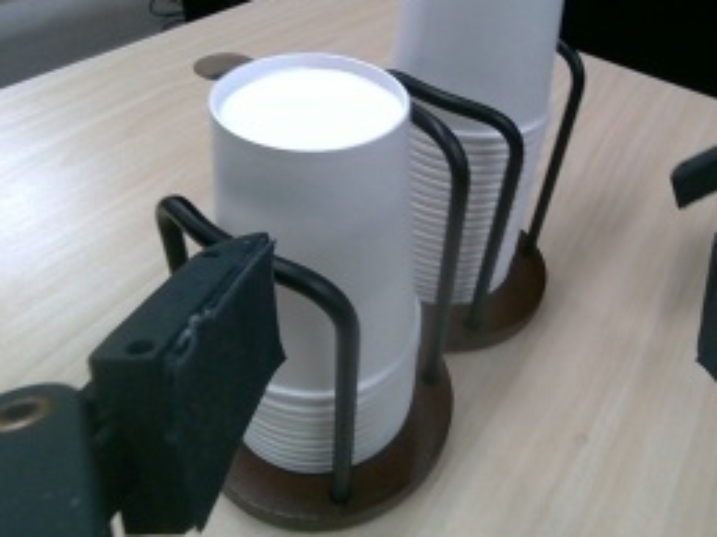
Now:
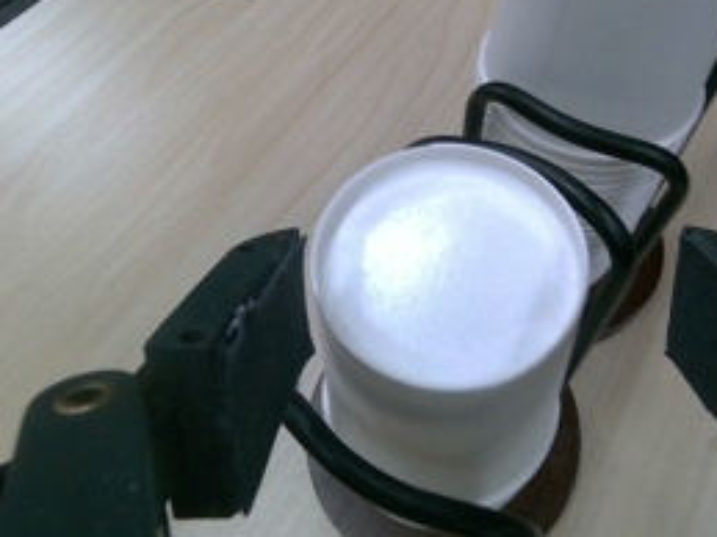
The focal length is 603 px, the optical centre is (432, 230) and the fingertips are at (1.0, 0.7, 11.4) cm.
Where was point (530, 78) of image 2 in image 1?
[413, 68]
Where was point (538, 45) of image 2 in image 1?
[419, 41]
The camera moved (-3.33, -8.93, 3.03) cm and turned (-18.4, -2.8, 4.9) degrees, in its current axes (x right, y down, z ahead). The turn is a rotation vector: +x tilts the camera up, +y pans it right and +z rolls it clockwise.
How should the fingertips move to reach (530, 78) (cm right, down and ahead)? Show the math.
In image 1: (413, 68)
Lens distortion: small
Corrected for the turn = (413, 68) rotated by (18.4, 2.8, -4.9) degrees = (417, -166)
Parallax in y = -166 - 78 = -244 px
Pixels from centre = -166 - 230 = -396 px
Depth = (focal length · move down - pixels from centre · move ahead) / parallax = (603 · (-8.93) - (-396) · 3.03) / (-244) = (-5384.79 - (-1199.88)) / (-244) = -4184.91 / (-244) = 17.2 cm
Right of the camera = (x - centre x) · depth / focal length = (530 - 432) · 17.2 / 603 = 2.8 cm
Down from the camera = (y - centre y) · depth / focal length = (78 - 230) · 17.2 / 603 = -4.3 cm
From the fingertips = (right, down, depth) - fingertips = (2.8, -4.3, 17.2) - (1.0, 0.7, 11.4) = (1.8, -5.0, 5.8) cm
Between the fingers? no
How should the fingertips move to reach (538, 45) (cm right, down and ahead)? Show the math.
In image 1: (419, 41)
Lens distortion: small
Corrected for the turn = (419, 41) rotated by (18.4, 2.8, -4.9) degrees = (421, -204)
Parallax in y = -204 - 45 = -249 px
Pixels from centre = -204 - 230 = -434 px
Depth = (focal length · move down - pixels from centre · move ahead) / parallax = (603 · (-8.93) - (-434) · 3.03) / (-249) = (-5384.79 - (-1315.02)) / (-249) = -4069.77 / (-249) = 16.3 cm
Right of the camera = (x - centre x) · depth / focal length = (538 - 432) · 16.3 / 603 = 2.9 cm
Down from the camera = (y - centre y) · depth / focal length = (45 - 230) · 16.3 / 603 = -5.0 cm
From the fingertips = (right, down, depth) - fingertips = (2.9, -5.0, 16.3) - (1.0, 0.7, 11.4) = (1.9, -5.7, 4.9) cm
Between the fingers? no
